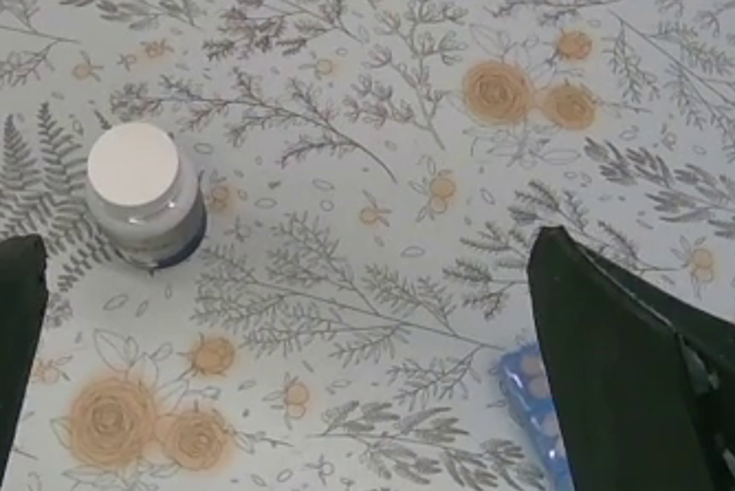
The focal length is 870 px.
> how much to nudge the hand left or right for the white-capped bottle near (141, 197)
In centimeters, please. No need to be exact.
Looks like 6 cm to the left.
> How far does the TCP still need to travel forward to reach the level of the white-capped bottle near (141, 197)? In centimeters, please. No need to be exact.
The white-capped bottle near (141, 197) is 13 cm ahead.
